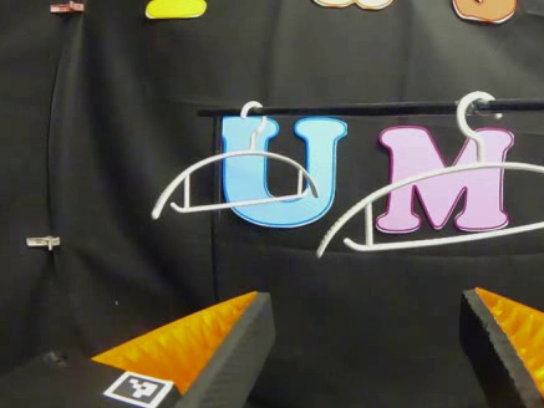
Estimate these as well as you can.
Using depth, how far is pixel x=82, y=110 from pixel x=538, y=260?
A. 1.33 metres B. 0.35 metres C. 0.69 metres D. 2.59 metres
A
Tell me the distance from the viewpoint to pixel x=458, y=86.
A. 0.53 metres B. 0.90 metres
B
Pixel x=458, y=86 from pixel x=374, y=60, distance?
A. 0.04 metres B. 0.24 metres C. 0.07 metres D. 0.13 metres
B
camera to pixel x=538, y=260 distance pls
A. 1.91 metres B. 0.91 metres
B
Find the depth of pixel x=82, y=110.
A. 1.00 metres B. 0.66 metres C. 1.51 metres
A
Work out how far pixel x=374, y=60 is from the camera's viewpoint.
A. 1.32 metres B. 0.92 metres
B
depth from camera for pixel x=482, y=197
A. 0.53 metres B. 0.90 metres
B
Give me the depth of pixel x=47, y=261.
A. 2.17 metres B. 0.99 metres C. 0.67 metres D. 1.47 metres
B
